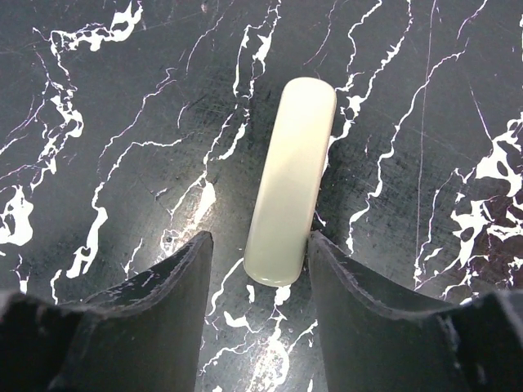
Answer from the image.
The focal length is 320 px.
Q: Euclidean distance, fingertips → the stapler @ (293, 175)?
A: The stapler @ (293, 175) is 34 millimetres away.
